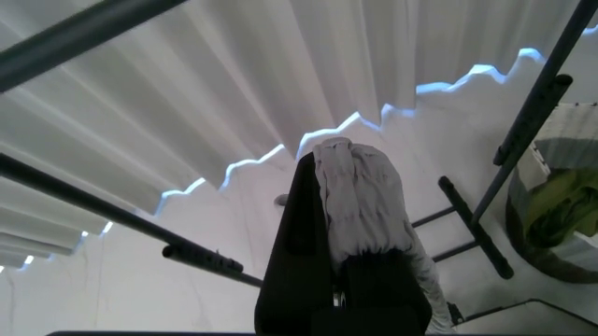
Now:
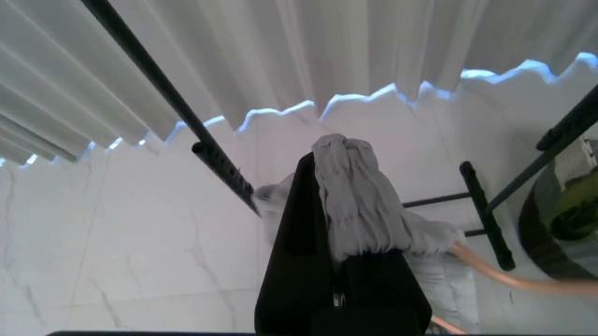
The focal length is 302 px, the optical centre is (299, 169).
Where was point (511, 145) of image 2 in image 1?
[481, 150]
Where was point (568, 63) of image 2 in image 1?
[513, 61]
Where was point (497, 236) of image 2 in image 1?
[489, 245]
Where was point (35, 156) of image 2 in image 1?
[31, 257]
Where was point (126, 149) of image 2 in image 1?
[119, 230]
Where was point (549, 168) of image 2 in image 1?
[515, 174]
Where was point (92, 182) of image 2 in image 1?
[91, 271]
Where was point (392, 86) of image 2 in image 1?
[357, 114]
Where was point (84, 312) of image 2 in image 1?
out of view
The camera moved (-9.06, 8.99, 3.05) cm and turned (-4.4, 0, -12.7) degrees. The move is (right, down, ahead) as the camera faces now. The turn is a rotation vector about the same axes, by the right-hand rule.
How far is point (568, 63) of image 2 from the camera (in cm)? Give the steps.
Same point in image 1: (513, 61)
Lens distortion: small
Without the rotation = (513, 61) rotated by (4.4, 0, 12.7) degrees = (540, 86)
Parallax in x = 540 - 568 = -28 px
Pixels from centre = 540 - 299 = 241 px
Depth = (focal length * move right - pixels from centre * move ahead) / parallax = (302 * (-9.06) - 241 * 3.05) / (-28) = (-2736.12 - 735.05) / (-28) = -3471.17 / (-28) = 124.0 cm
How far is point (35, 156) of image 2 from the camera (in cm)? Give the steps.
Same point in image 1: (31, 257)
Lens distortion: too large to triangulate
Estimated depth ~ 159.4 cm
